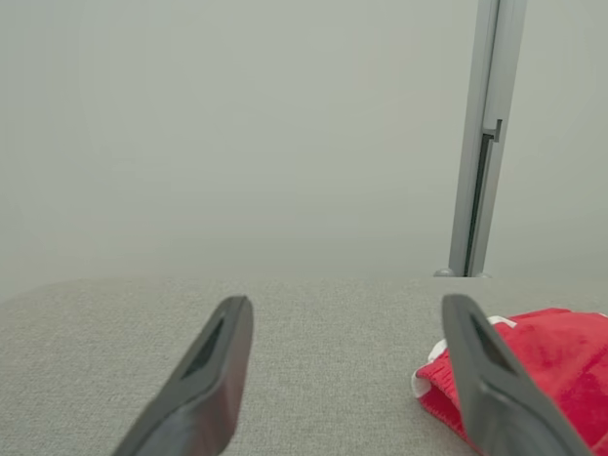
Operator: From where the camera sits, does the point at (583, 295) lie nearer than the point at (391, 72)? (yes/no)
Robot: Yes.
Operator: Is the point at (141, 126) nearer to the camera than the point at (507, 403), or the other way round?
Robot: point at (507, 403)
Operator: What's the camera's distance to the point at (560, 269)? Report lengths in inches. Leave out the unit.
Robot: 32.3
Operator: Estimate depth: the point at (385, 171). Report lengths in inches. Leave out the unit.
Robot: 32.0
Operator: what is distance of the point at (376, 394) to the camera
Report lengths in inches. Leave out the unit.
Robot: 12.4
